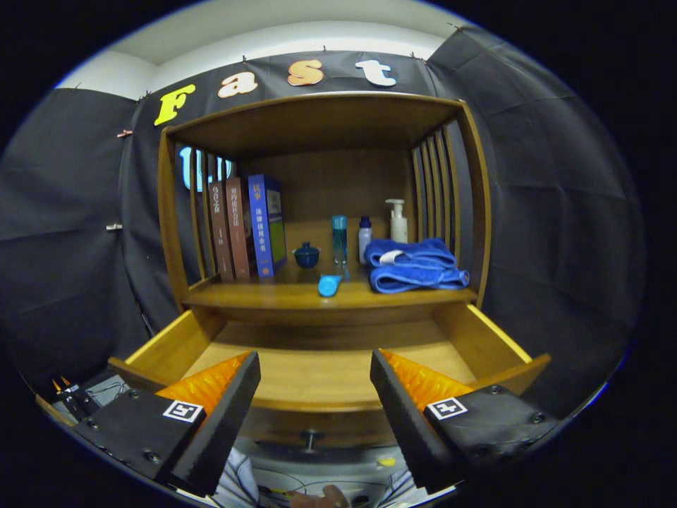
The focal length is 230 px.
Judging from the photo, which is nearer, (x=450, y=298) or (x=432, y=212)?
(x=450, y=298)

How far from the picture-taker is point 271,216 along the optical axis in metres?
0.545

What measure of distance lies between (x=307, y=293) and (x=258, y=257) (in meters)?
0.197

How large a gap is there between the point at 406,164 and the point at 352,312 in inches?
21.31

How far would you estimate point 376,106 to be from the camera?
329 mm

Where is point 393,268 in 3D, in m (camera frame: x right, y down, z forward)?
(0.095, 0.028, 0.388)

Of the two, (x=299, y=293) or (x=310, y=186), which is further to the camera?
(x=310, y=186)

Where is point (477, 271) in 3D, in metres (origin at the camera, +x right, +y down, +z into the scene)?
(0.228, 0.029, 0.328)

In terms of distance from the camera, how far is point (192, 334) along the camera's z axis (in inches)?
13.22

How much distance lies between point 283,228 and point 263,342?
38.8 cm

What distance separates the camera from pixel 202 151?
0.437 m

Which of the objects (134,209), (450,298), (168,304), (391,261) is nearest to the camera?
(450,298)

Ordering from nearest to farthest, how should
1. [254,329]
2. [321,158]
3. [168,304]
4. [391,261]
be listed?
[391,261], [254,329], [321,158], [168,304]

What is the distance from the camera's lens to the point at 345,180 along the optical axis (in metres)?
0.657

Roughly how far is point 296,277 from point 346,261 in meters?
0.171

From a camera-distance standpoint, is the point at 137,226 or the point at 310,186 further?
the point at 137,226

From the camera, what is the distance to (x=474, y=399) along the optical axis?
6.1 cm

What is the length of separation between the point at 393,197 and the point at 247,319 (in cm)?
55.3

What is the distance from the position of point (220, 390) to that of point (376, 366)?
92 millimetres

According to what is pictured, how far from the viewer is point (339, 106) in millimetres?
328

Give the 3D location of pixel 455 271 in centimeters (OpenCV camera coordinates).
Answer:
(21.9, 3.4, 38.9)

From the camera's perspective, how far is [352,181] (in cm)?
65.6

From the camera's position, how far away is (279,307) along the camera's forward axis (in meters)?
0.347
